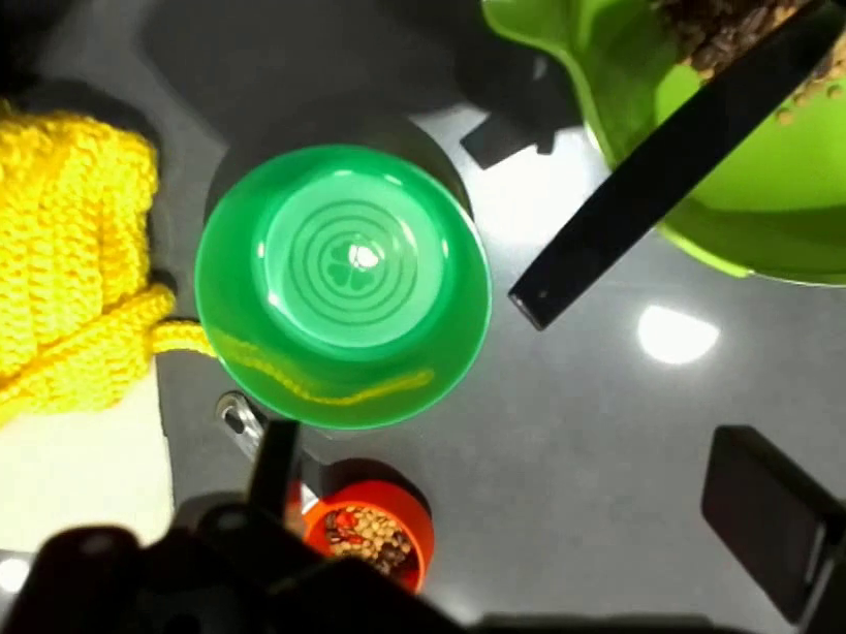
farthest of the green bowl and the black utensil:
The green bowl.
the green bowl real width:
12.4 cm.
